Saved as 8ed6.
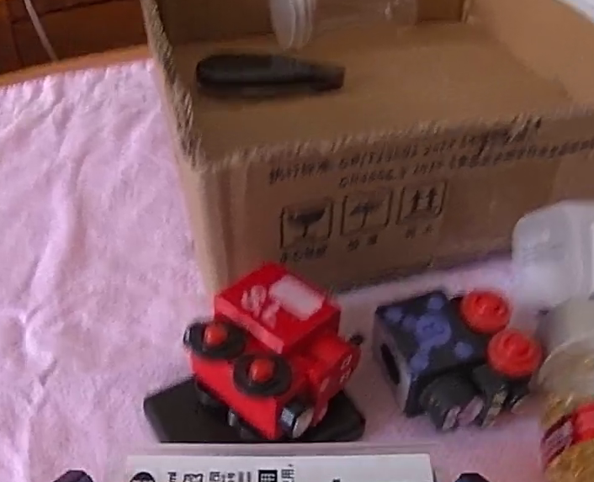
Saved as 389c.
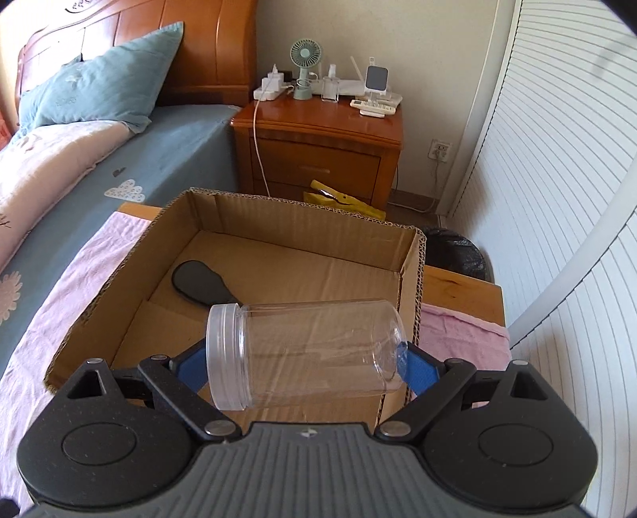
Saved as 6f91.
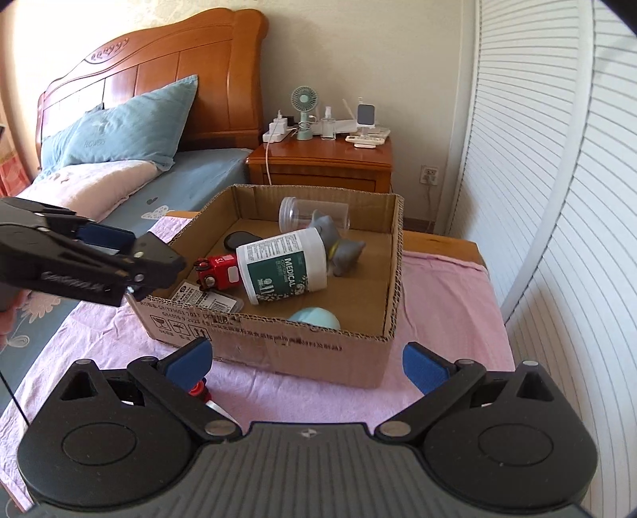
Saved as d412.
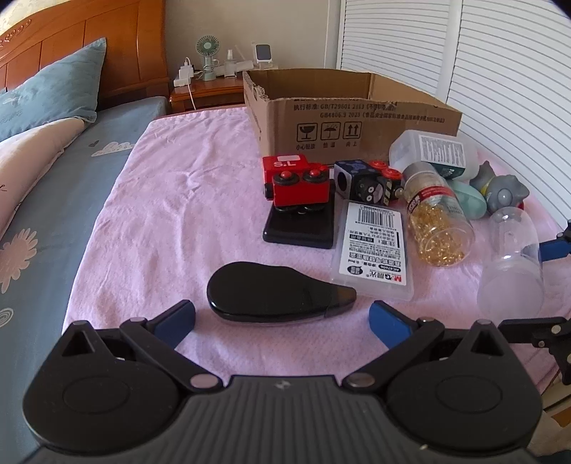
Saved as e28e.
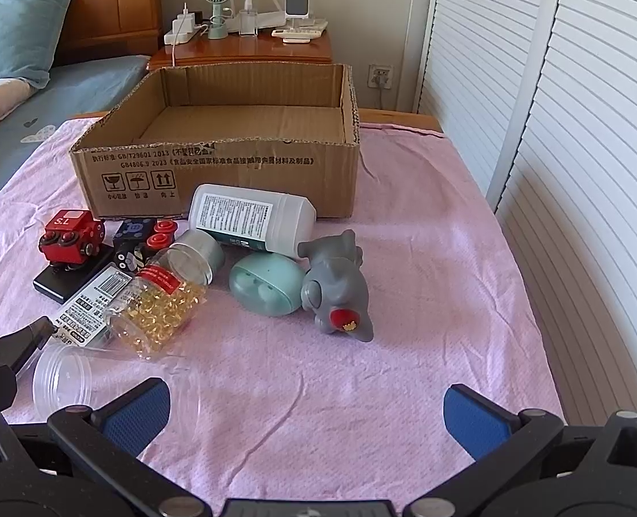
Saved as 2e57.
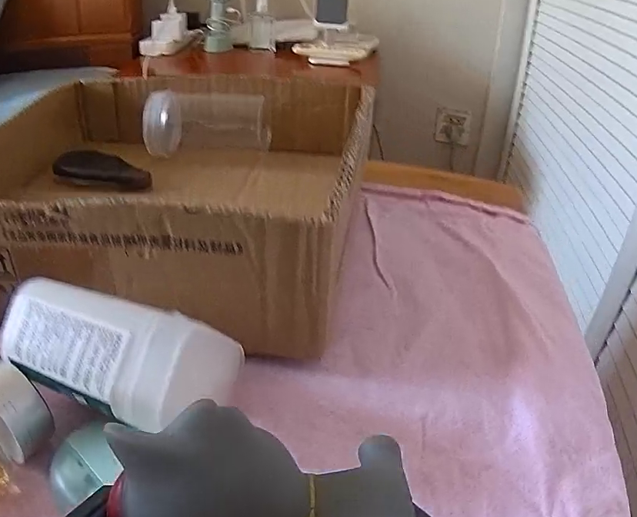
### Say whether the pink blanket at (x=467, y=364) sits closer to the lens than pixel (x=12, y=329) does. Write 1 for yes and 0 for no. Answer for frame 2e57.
0

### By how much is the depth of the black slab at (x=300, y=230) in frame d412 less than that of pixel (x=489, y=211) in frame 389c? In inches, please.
24 inches

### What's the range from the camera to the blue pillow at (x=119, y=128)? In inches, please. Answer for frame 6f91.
34 inches

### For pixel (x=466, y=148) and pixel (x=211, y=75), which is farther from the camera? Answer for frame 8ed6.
pixel (x=211, y=75)

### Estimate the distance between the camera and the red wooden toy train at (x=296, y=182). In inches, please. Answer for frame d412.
7 inches

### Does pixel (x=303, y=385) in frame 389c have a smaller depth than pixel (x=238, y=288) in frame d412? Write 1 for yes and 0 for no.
1

